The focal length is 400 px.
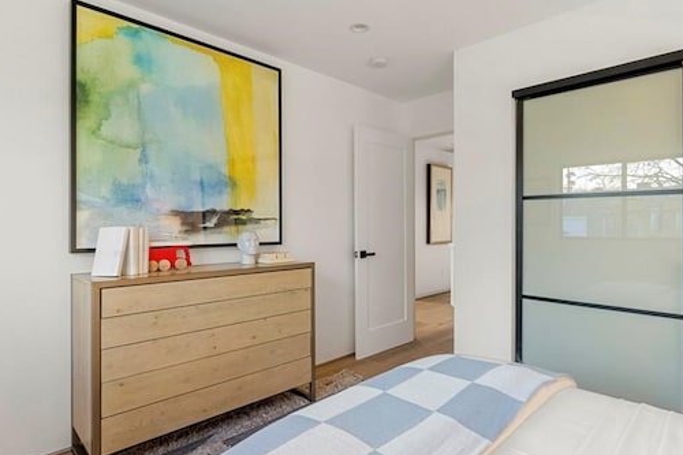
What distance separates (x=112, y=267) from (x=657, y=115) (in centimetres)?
298

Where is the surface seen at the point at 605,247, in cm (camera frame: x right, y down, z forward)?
(156, 12, 234)

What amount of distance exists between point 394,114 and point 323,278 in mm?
1947

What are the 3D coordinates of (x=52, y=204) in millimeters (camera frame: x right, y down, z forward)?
(-1516, -122, 2093)

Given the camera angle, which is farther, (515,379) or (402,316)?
(402,316)

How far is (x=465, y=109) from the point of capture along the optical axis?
297 centimetres

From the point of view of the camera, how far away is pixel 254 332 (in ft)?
8.11

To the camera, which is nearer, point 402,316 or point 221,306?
point 221,306

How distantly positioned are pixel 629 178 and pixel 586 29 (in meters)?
0.95

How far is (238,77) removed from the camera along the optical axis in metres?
2.85

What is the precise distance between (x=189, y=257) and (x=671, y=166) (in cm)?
278

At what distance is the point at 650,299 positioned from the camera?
86.0 inches

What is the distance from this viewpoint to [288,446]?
39.0 inches

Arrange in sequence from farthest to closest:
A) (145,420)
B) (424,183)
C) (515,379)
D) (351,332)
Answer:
1. (424,183)
2. (351,332)
3. (145,420)
4. (515,379)

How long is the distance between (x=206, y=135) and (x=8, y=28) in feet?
3.56

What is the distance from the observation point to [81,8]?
2.16 m

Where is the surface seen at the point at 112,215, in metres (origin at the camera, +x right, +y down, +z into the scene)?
(-1.29, -0.07, 2.24)

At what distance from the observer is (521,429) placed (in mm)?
1216

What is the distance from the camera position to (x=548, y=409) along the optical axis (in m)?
1.34

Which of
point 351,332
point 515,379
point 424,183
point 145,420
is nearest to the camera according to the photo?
point 515,379

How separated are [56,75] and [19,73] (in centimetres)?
15

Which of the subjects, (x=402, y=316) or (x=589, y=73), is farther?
(x=402, y=316)

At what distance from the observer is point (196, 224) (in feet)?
8.59
